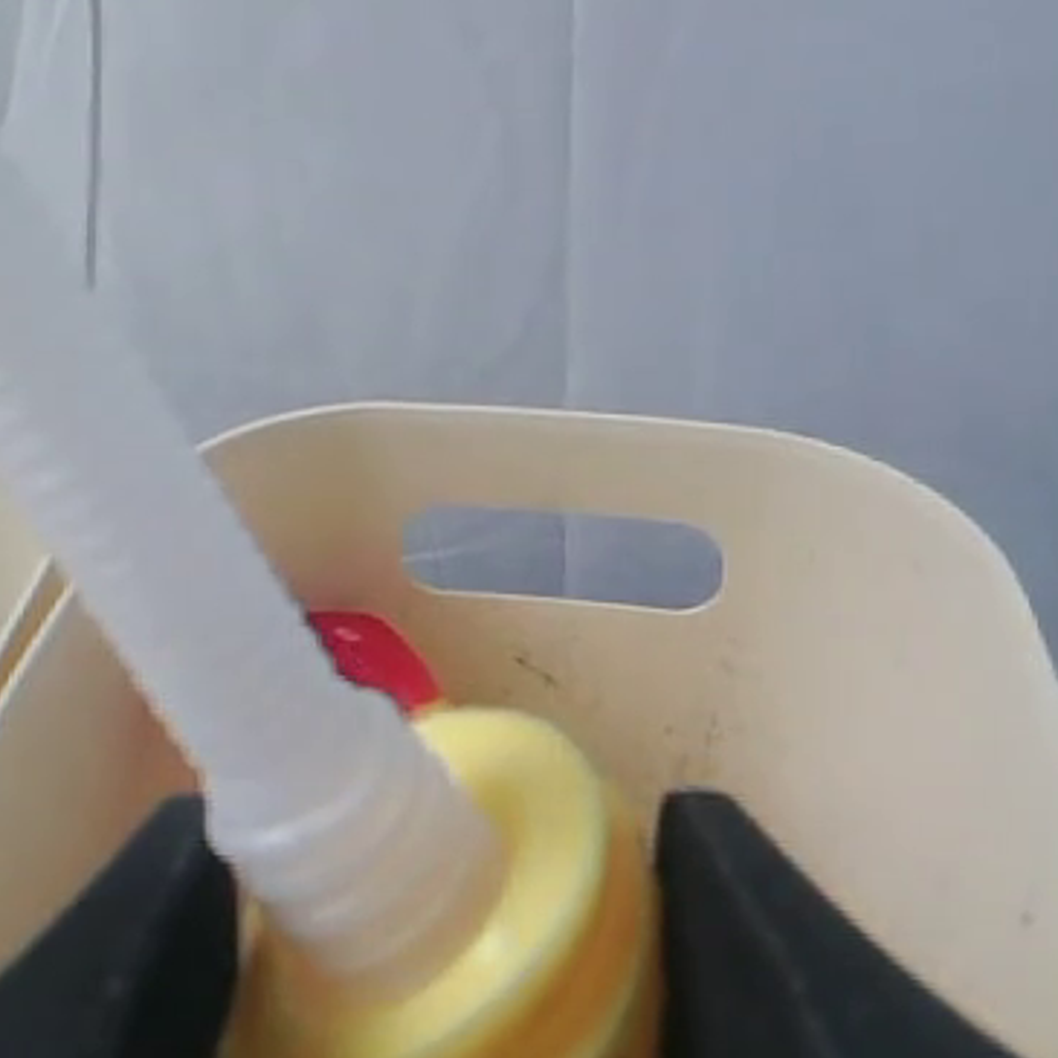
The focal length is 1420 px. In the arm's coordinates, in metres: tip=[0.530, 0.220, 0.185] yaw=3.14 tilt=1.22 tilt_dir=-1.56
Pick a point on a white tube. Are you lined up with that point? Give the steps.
White tube: pixel (343, 824)
Where the gripper would land if it went straight down: (438, 896)
Error right in the image ≈ -0.007 m
Error up in the image ≈ -0.008 m, after correcting for the viewing angle (in raw pixels, the point is above the landing spot)
Image right, in the arm's axes = (cos(yaw), sin(yaw)) = (cos(3.14), sin(3.14)) = (-1.000, 0.002)
Image up, in the arm's axes = (-sin(yaw), cos(yaw)) = (-0.002, -1.000)
Move = error right × image right + error up × image up = -0.007 × (-1.000, 0.002) + (-0.008) × (-0.002, -1.000) = (0.007, 0.008) m
New position = tip + move = (0.530, 0.220) + (0.007, 0.008) = (0.537, 0.228) m
Length of the move = √(0.007² + 0.008²) = 0.011 m
Lined up (within 0.02 m)? 0.011 < 0.02, so yes
